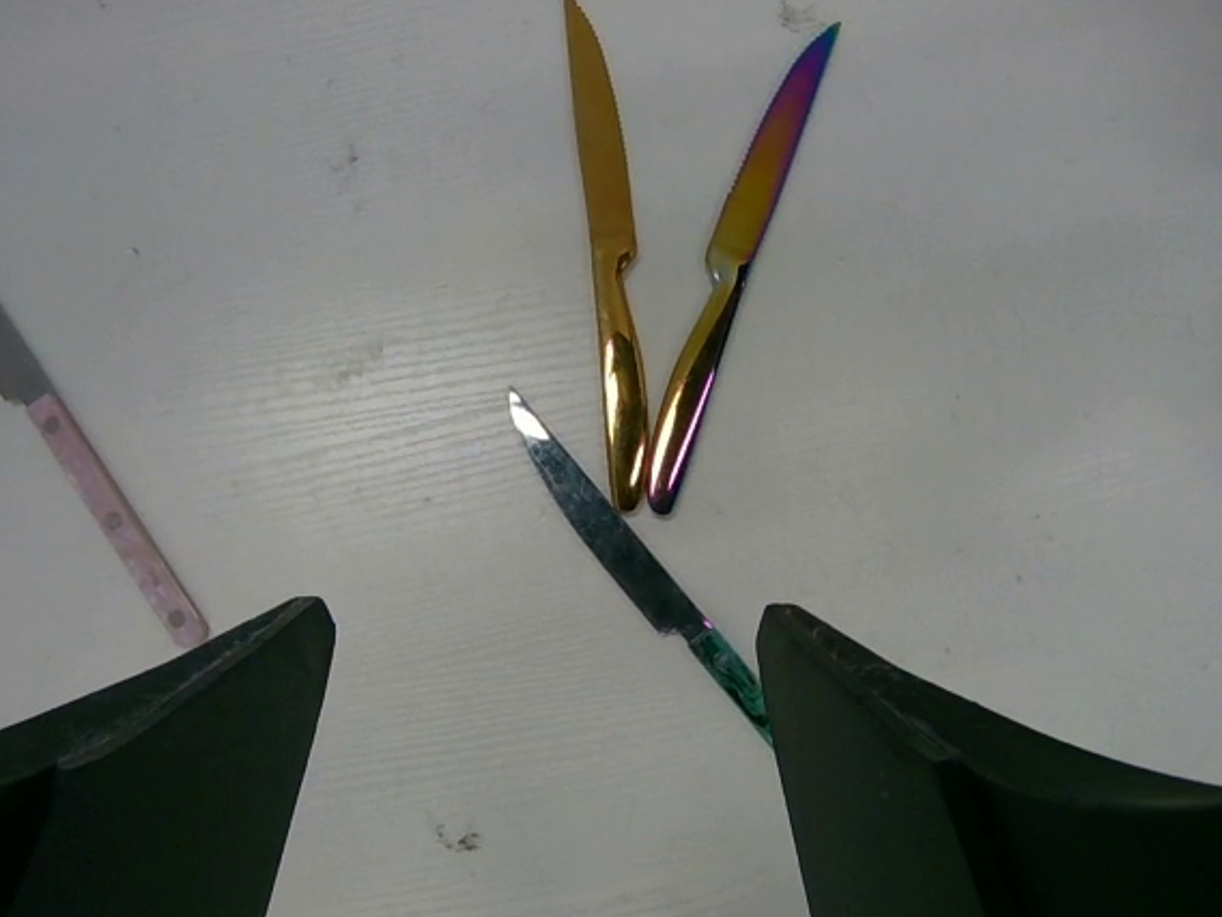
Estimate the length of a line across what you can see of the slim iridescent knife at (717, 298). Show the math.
Actual size ≈ 20.0 cm
Edge pixels: (648, 499), (804, 49)
Apparent size = √((804 - 648)² + (499 - 49)²) = 476 px
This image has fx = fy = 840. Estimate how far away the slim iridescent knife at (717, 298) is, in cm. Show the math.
Distance from the camera = focal length · actual size / apparent size = 840 · 20.0 / 476 = 35.3 cm
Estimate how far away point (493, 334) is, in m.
0.333
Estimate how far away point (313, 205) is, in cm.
33.9
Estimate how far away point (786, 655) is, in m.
0.133
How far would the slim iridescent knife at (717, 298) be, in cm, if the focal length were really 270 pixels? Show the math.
Distance from the camera = focal length · actual size / apparent size = 270 · 20.0 / 476 = 11.3 cm
